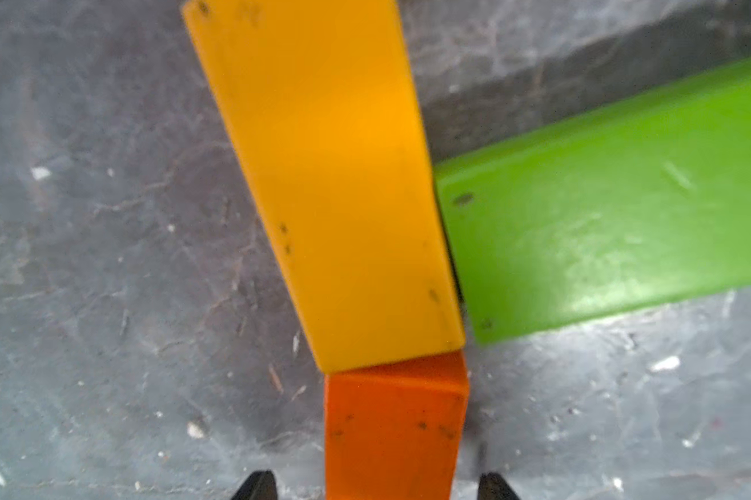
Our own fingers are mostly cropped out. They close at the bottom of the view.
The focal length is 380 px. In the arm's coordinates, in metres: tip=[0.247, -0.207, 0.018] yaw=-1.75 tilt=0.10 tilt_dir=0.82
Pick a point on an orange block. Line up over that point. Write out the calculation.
Orange block: pixel (389, 481)
Spot straight below the gripper: (372, 495)
Gap right in the image ~ 0.005 m
Gap up in the image ~ 0.014 m
Image right, in the arm's axes = (cos(yaw), sin(yaw)) = (cos(-1.75), sin(-1.75)) = (-0.178, -0.984)
Image up, in the arm's axes = (-sin(yaw), cos(yaw)) = (0.984, -0.178)
Move = gap right * image right + gap up * image up = 0.005 * (-0.178, -0.984) + 0.014 * (0.984, -0.178) = (0.013, -0.007) m
New position = tip + move = (0.247, -0.207) + (0.013, -0.007) = (0.260, -0.214) m
Length of the move = sqrt(0.013**2 + (-0.007)**2) = 0.015 m
Lined up already (within 0.02 m)? 0.015 < 0.02, so yes
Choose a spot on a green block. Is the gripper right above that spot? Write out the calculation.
Green block: pixel (679, 184)
Spot straight below the gripper: (372, 495)
Gap right in the image ~ 0.045 m
Gap up in the image ~ 0.074 m
Image right, in the arm's axes = (cos(yaw), sin(yaw)) = (cos(-1.75), sin(-1.75)) = (-0.178, -0.984)
Image up, in the arm's axes = (-sin(yaw), cos(yaw)) = (0.984, -0.178)
Move = gap right * image right + gap up * image up = 0.045 * (-0.178, -0.984) + 0.074 * (0.984, -0.178) = (0.065, -0.057) m
New position = tip + move = (0.247, -0.207) + (0.065, -0.057) = (0.312, -0.264) m
Length of the move = sqrt(0.065**2 + (-0.057)**2) = 0.086 m
Lined up (within 0.02 m)? 0.086 >= 0.02, so no
